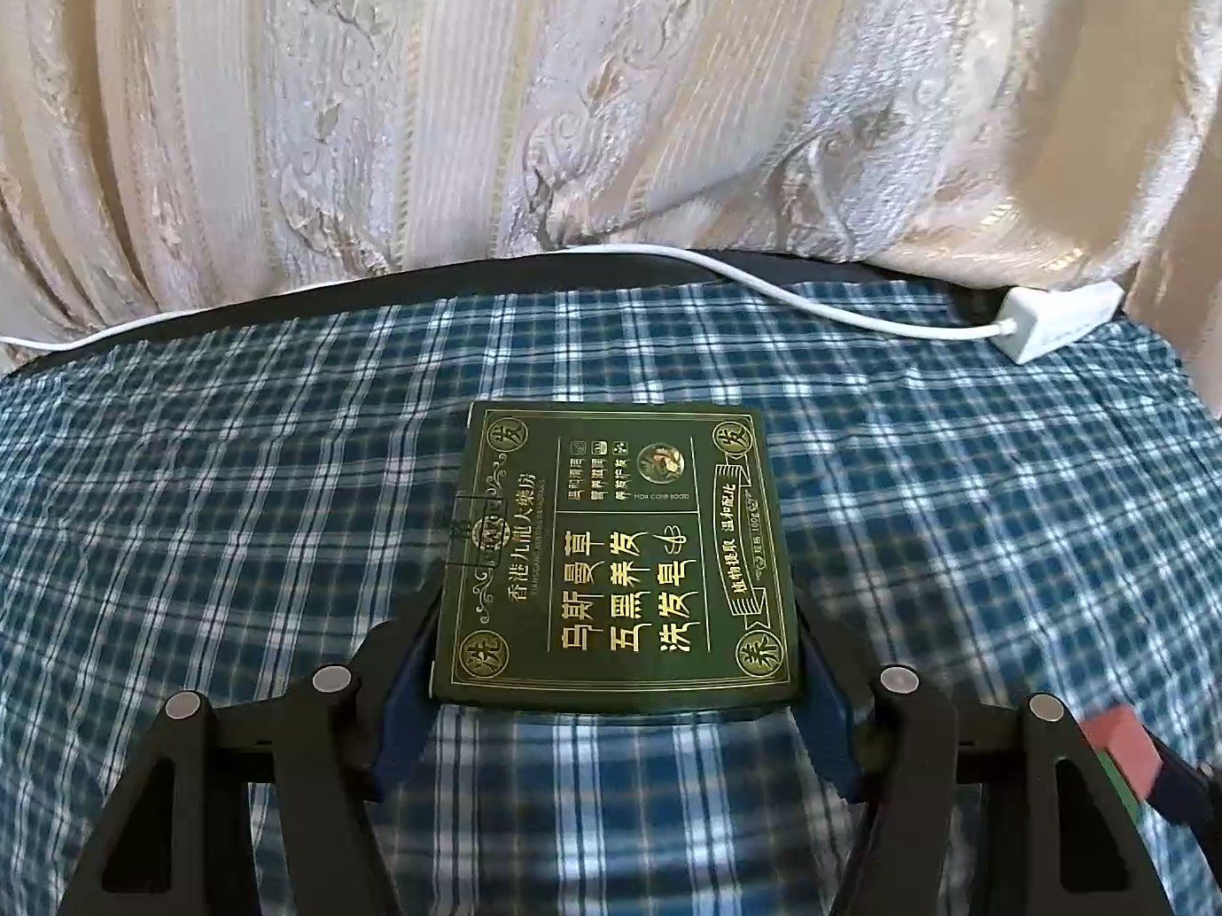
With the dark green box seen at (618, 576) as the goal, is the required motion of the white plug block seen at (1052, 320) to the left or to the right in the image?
Left.
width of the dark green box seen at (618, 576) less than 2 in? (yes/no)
No.
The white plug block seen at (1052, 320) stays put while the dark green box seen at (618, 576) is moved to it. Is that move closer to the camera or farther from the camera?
Farther.
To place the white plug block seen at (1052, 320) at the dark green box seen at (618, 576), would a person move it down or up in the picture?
Down.
